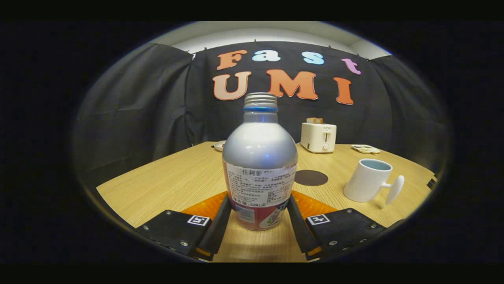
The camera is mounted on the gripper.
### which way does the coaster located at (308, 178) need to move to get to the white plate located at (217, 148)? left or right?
left

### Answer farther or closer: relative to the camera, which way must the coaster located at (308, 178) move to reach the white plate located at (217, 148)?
farther

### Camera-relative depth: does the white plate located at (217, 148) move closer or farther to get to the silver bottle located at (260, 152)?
closer

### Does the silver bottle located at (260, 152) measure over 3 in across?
No

